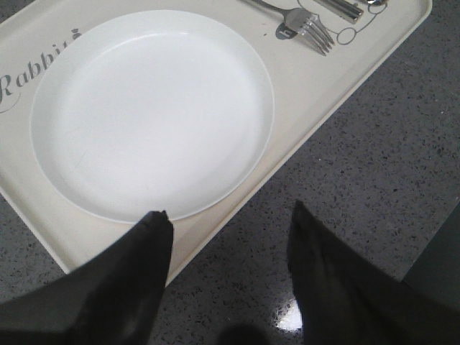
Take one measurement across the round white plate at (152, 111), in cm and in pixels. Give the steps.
Actual size ≈ 18.1 cm
Edge pixels: (31, 125), (273, 106)
Apparent size = √((273 − 31)² + (125 − 106)²) = 243 px
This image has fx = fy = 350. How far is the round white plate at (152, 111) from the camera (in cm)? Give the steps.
Depth = focal length × actual size / apparent size = 350 × 18.1 / 243 = 26.1 cm
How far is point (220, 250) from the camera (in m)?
0.245
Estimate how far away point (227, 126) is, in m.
0.278
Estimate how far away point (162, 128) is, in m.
0.279
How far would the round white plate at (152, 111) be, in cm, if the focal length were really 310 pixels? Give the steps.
Depth = focal length × actual size / apparent size = 310 × 18.1 / 243 = 23.1 cm
